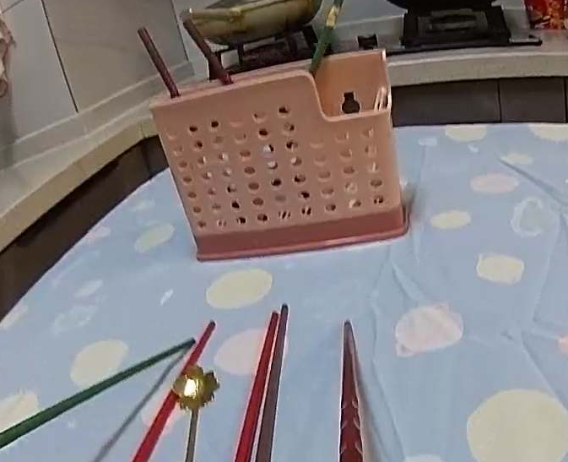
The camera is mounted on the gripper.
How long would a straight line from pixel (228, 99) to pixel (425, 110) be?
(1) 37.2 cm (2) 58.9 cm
2
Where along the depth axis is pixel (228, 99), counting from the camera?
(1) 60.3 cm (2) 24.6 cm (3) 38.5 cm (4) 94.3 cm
3
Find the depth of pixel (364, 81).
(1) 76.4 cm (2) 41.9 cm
2
